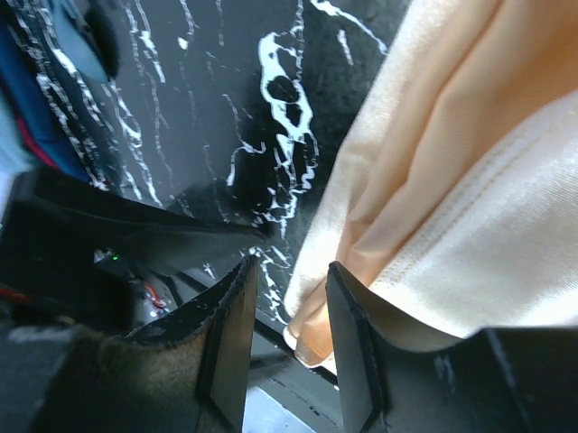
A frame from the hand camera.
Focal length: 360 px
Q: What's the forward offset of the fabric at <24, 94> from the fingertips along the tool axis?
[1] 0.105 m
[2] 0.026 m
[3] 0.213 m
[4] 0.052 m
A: [3] 0.213 m
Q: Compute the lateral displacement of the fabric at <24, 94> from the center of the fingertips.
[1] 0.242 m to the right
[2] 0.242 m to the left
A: [2] 0.242 m to the left
